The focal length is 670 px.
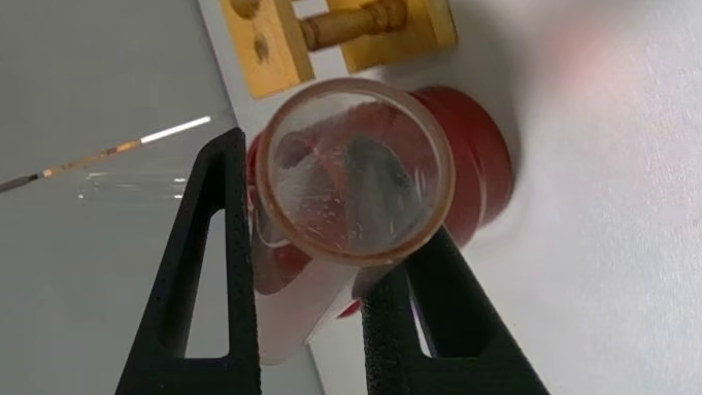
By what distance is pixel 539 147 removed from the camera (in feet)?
0.934

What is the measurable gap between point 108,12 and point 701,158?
13.45 inches

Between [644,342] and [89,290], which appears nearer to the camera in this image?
[644,342]

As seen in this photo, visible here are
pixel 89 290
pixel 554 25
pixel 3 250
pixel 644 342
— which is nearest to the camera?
pixel 554 25

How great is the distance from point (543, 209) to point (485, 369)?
0.221 meters

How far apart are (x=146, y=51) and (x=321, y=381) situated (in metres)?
0.275

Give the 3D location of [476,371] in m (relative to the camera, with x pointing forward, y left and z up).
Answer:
(0.083, -0.014, -0.020)

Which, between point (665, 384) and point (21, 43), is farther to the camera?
point (21, 43)

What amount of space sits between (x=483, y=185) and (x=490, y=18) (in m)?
0.068

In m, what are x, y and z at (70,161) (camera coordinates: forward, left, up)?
(0.400, 0.178, 0.023)

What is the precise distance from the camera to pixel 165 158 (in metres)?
0.439

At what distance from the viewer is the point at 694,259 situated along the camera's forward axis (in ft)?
0.831

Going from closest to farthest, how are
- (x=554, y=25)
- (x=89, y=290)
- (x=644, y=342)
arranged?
1. (x=554, y=25)
2. (x=644, y=342)
3. (x=89, y=290)

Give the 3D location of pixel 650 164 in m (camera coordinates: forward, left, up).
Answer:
(0.252, -0.103, 0.012)

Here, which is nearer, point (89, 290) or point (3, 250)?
point (3, 250)

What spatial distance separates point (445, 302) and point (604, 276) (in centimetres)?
20.7

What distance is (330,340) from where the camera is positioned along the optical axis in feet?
1.570

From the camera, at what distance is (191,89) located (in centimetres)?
45.0

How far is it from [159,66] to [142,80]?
0.052 feet

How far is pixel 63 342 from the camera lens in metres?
0.398

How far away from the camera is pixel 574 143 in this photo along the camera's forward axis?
0.272 m

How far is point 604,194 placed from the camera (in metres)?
0.270

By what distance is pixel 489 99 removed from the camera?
11.56 inches
